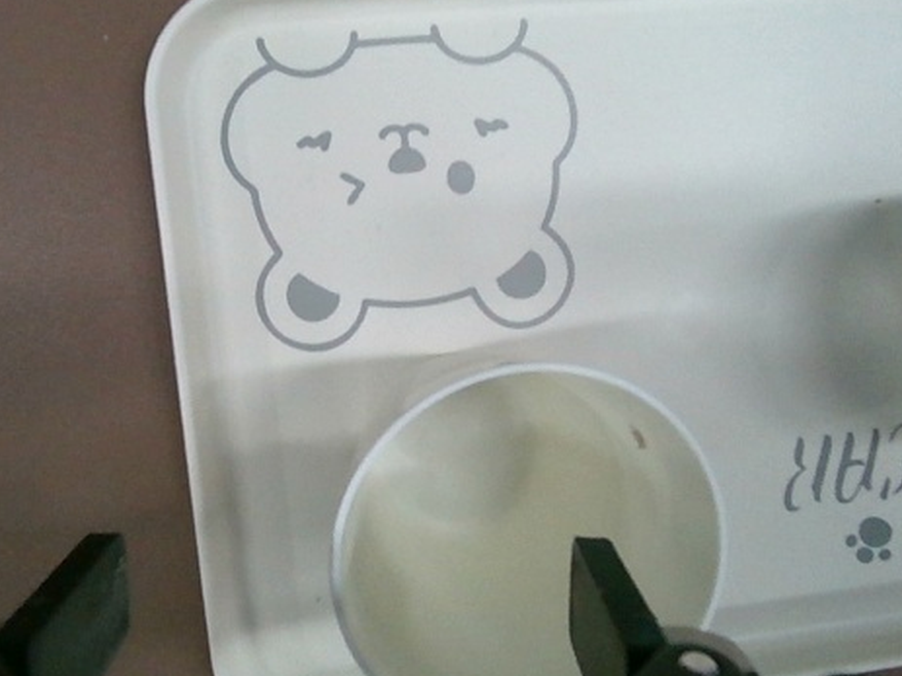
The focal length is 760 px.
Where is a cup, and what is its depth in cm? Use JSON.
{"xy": [526, 458], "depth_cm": 22.4}
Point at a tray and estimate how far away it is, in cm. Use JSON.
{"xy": [676, 166], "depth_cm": 22.6}
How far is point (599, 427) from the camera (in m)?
0.206
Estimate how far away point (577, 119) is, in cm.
22.2
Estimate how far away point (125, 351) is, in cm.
21.6
